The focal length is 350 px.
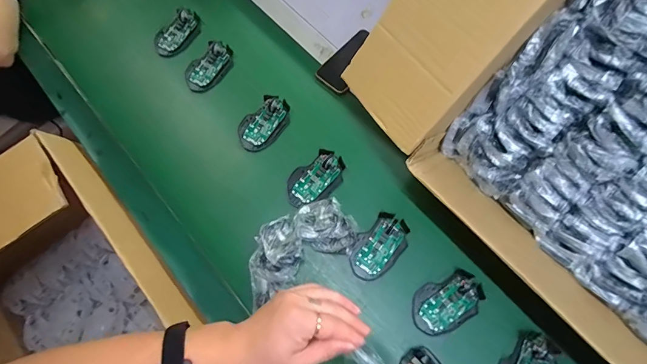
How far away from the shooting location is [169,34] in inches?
28.96

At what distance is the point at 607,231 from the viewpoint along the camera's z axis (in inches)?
18.07

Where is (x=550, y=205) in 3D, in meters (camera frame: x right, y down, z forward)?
(0.311, 0.032, 0.484)

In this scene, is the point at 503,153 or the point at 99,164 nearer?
the point at 503,153

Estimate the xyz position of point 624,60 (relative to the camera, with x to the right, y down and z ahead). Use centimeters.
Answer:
(34.7, -14.0, 40.8)

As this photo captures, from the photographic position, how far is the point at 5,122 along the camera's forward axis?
1.08 metres

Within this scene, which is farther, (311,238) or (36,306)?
(36,306)

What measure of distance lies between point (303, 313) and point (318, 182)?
30.1 cm

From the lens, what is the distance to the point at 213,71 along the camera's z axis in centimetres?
70.7

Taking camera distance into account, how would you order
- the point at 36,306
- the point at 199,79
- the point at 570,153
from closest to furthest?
the point at 570,153
the point at 199,79
the point at 36,306

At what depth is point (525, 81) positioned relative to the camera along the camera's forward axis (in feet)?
1.53

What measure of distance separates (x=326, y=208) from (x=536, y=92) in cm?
34.3

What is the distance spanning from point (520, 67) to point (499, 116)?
68 mm

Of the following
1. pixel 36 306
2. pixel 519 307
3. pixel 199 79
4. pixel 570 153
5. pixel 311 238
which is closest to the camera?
pixel 570 153

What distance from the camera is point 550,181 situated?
0.48 meters

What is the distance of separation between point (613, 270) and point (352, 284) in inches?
13.96

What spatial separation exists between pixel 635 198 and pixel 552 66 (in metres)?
0.19

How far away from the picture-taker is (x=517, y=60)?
18.29 inches

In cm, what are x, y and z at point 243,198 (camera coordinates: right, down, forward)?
(-15.8, 3.2, 70.0)

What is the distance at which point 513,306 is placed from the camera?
2.107 feet

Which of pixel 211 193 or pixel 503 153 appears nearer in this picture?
pixel 503 153

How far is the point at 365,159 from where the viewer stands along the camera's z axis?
30.64 inches

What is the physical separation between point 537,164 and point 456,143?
11.1cm
